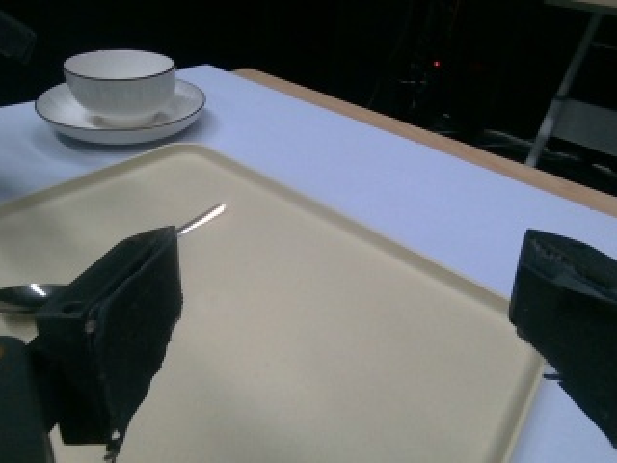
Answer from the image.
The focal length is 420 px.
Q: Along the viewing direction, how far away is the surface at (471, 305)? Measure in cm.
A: 29.7 cm
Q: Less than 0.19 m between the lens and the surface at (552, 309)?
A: yes
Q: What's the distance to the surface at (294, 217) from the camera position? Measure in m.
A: 0.365 m
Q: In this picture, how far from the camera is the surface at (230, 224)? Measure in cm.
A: 34.9 cm
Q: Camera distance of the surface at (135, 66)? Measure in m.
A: 0.490 m
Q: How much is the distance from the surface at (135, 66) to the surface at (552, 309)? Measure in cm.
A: 52.3 cm
